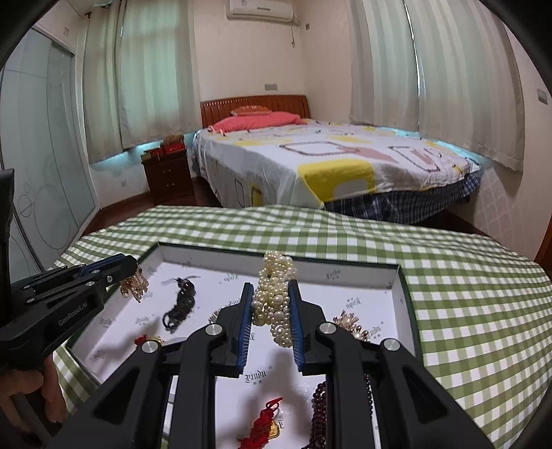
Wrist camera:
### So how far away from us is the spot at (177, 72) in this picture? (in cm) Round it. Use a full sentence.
The spot at (177, 72) has a depth from the camera of 158 centimeters.

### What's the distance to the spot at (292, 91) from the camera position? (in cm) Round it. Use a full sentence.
Seen from the camera, the spot at (292, 91) lies at a depth of 229 centimeters.

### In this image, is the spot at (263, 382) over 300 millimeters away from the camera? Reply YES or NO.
NO

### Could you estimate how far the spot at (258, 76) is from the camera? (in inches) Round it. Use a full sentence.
The spot at (258, 76) sits 80 inches from the camera.

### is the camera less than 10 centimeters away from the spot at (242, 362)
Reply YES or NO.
YES

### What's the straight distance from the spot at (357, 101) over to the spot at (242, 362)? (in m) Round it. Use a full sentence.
Measured point to point, the spot at (357, 101) and the spot at (242, 362) are 2.20 meters apart.

